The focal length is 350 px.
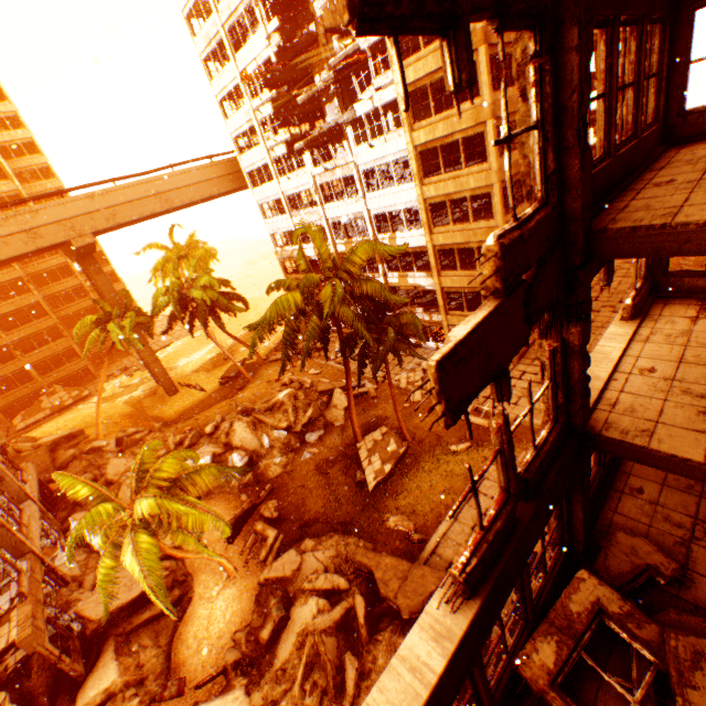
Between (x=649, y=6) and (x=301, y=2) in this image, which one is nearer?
(x=649, y=6)

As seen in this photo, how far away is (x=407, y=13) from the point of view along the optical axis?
2.04 m

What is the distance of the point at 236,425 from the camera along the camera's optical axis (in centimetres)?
2370

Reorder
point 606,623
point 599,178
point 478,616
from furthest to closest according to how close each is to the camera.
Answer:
point 606,623, point 599,178, point 478,616

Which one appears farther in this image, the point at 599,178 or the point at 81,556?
the point at 81,556

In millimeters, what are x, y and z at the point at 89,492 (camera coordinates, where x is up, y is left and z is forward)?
(-4293, 8094, 10859)

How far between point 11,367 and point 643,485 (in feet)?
183

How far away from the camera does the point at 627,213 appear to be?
4.08 m

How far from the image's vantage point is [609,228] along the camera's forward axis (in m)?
3.84

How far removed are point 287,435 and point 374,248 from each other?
44.5 ft

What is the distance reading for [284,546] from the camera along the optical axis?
16.7 meters

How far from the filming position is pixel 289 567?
1486 centimetres

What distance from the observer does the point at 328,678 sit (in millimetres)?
10789

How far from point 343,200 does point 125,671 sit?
28727mm

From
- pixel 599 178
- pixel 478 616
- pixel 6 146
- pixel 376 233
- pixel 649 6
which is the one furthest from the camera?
pixel 6 146

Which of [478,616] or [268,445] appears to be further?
[268,445]

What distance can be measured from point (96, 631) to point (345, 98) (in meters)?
36.7

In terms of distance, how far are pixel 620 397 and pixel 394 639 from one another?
10728 millimetres

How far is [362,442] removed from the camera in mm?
21172

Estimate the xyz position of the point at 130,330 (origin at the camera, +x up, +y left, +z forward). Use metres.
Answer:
(1.74, 17.10, 27.16)

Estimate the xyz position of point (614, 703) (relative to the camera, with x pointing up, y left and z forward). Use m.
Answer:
(-4.87, -3.64, 4.91)

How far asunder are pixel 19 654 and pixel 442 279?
93.1 ft

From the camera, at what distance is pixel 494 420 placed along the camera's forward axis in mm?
3844
